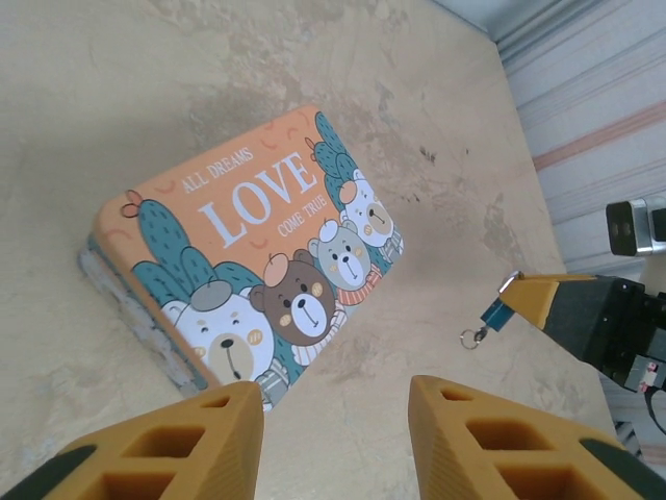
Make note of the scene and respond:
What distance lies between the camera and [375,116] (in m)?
0.454

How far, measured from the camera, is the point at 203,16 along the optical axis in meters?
0.339

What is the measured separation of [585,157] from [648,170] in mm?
96

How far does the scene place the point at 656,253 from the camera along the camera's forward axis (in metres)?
0.282

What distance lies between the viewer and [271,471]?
0.890 feet

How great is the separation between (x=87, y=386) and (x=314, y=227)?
0.156 meters

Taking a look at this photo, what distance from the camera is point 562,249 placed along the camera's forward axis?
741mm

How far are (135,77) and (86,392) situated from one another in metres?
0.211

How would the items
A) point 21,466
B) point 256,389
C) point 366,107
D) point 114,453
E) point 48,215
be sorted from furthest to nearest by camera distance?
point 366,107
point 48,215
point 21,466
point 256,389
point 114,453

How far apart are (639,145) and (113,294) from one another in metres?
0.781

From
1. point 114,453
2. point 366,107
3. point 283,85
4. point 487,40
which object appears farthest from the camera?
point 487,40

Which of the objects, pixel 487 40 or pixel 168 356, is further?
pixel 487 40

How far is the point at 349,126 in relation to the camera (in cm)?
42.0

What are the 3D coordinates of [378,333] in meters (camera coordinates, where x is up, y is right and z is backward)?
(-0.078, 0.045, -0.367)

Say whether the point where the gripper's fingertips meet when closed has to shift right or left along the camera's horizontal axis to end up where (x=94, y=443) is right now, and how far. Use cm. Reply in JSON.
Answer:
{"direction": "left", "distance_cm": 3.9}

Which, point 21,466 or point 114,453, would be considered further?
point 21,466

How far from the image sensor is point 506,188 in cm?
61.4

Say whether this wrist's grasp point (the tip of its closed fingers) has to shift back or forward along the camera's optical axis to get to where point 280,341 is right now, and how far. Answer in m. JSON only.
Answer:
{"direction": "forward", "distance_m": 0.126}

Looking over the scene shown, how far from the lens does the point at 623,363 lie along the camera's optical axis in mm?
262

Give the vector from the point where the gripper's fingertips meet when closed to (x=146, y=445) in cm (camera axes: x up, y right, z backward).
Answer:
(0.0, -3.2, 2.4)

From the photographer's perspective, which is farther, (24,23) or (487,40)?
(487,40)

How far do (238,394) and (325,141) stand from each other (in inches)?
8.97

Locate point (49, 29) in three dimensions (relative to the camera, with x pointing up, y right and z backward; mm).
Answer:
(140, -180, -258)

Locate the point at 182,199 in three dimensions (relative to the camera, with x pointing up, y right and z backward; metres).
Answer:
(0.024, -0.074, -0.206)

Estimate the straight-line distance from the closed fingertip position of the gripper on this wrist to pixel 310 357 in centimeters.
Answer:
13.8

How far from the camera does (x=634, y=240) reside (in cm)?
28.8

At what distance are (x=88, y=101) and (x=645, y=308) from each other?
0.395 metres
